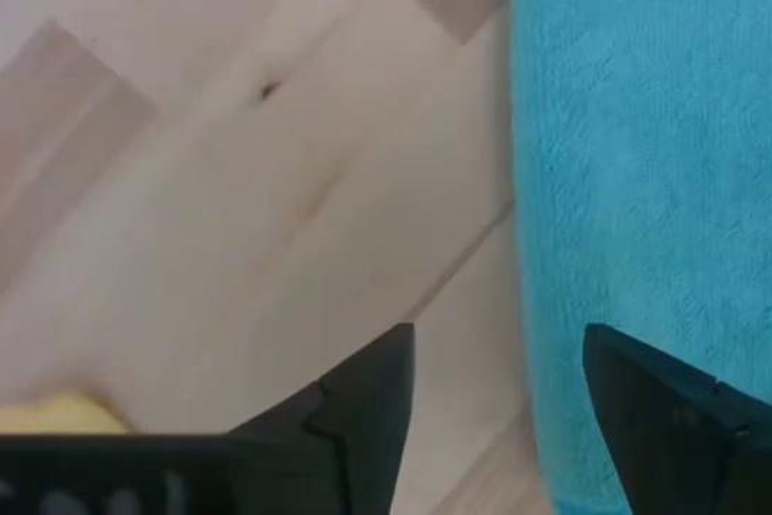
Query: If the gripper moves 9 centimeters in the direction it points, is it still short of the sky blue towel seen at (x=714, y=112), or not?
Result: no
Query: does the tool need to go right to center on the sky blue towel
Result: yes
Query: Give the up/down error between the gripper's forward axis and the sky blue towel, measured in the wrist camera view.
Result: Approximately 4.8 centimeters up.
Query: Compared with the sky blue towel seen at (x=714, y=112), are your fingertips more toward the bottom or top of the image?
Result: The fingertips are closer to the bottom edge than the sky blue towel seen at (x=714, y=112).
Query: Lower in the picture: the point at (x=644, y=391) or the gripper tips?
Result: The point at (x=644, y=391) is lower in the picture.
